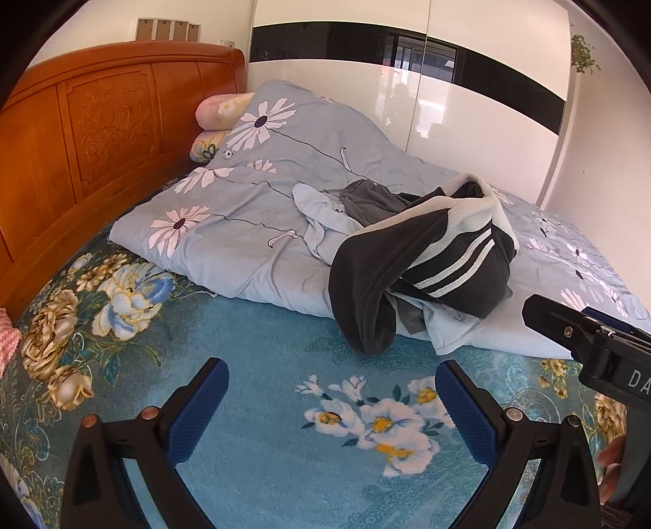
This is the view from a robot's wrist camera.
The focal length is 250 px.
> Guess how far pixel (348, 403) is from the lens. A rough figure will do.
approx. 288 mm
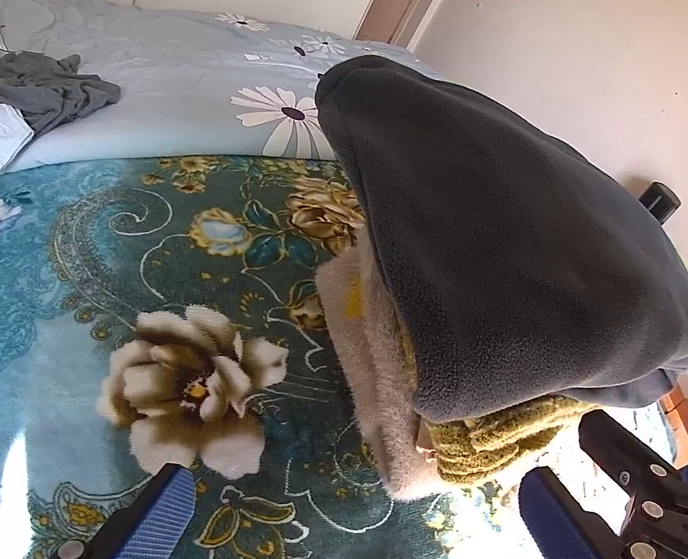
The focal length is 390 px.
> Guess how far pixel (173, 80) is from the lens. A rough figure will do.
approx. 598 mm
